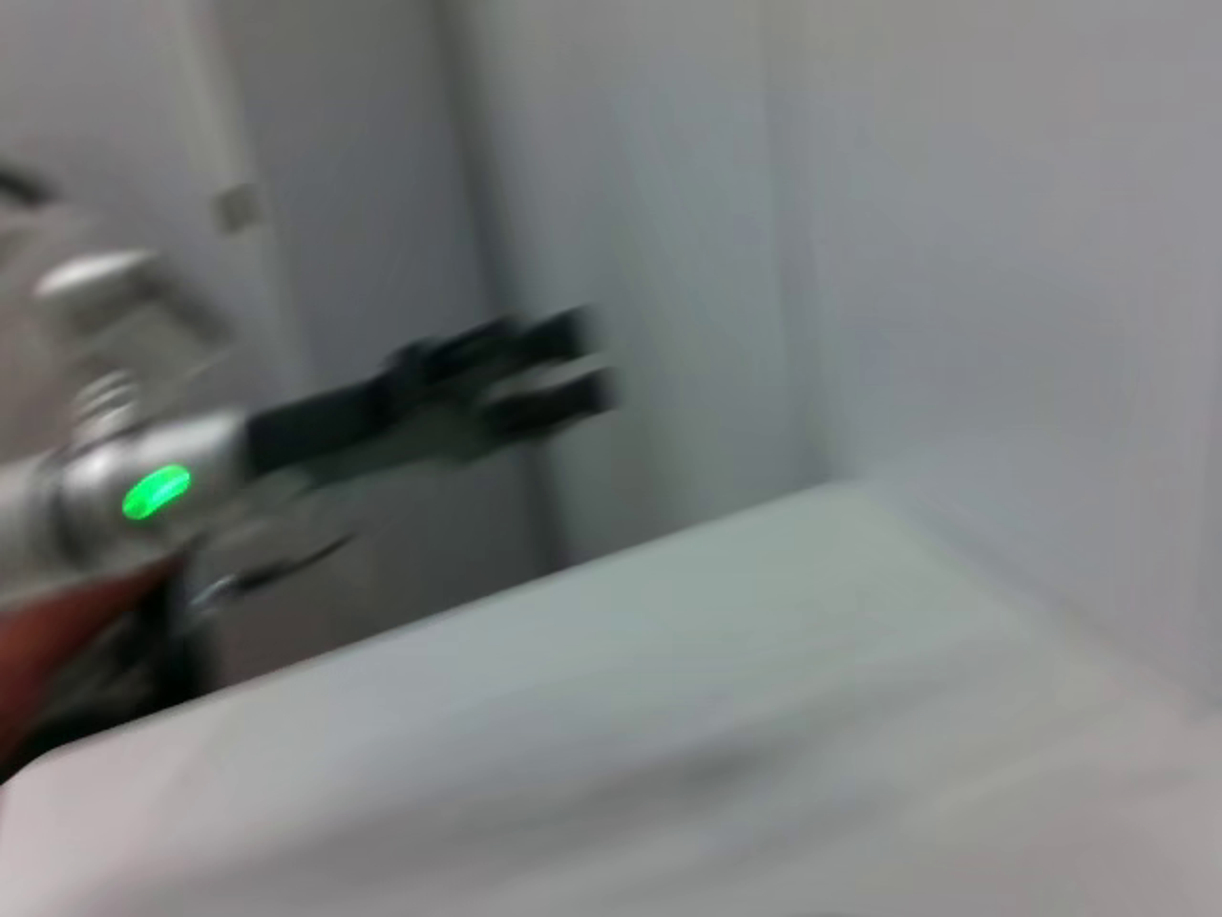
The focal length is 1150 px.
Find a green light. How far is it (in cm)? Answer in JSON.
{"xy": [159, 495], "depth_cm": 52.4}
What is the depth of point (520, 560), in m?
1.603
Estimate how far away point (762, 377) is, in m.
0.937
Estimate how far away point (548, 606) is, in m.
0.821
